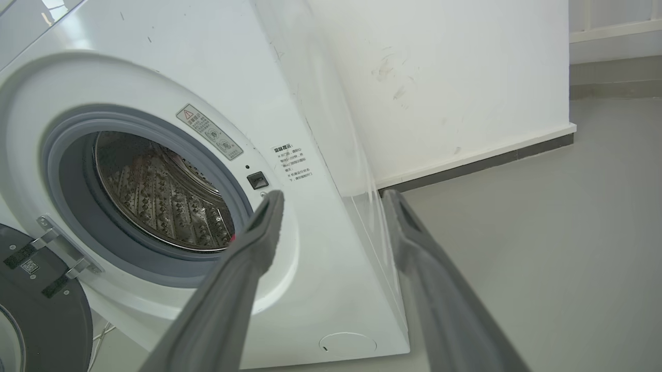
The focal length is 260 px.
Estimate the camera's range to the washing machine at pixel [155, 66]. Answer: 254 millimetres
How far from the camera would you say point [127, 348] is? Answer: 860 millimetres
Can you tell if point [573, 347] is closer to the camera than point [118, 339]? Answer yes or no. Answer: Yes
Estimate the distance that separates the washing machine at pixel [155, 66] and point [247, 254]. Answer: 271 millimetres
What's farther from the viewpoint: point [384, 301] or point [344, 101]? Answer: Point [344, 101]
How far does the camera sit from point [451, 327]? Answer: 61 millimetres
